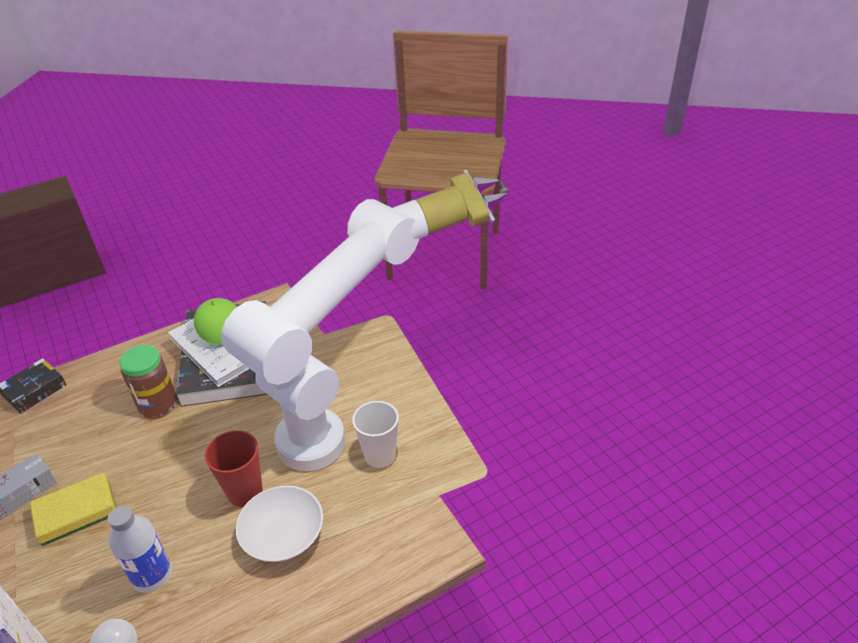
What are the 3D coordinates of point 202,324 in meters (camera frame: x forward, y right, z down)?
(1.288, -0.395, 0.005)

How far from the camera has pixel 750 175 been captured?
11.409ft

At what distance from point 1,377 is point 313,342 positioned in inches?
70.96

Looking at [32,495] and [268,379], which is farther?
[32,495]

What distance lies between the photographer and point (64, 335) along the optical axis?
2794 mm

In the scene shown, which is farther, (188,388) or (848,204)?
(848,204)

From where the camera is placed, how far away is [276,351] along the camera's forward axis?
3.220 feet

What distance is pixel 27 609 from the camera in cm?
102.1

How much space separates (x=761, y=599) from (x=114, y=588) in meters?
1.618

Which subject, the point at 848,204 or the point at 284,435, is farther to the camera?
the point at 848,204

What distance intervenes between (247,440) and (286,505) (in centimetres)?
11.5

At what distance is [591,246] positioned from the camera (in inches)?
122.02

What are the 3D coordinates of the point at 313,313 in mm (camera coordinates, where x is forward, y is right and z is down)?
(1066, -167, -11)

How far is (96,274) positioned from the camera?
10.018ft

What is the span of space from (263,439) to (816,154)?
336.1 cm

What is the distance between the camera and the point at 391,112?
408.9 centimetres

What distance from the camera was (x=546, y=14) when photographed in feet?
12.692

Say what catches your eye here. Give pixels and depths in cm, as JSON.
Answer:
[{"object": "sponge", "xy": [71, 509], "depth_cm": 111.0}]
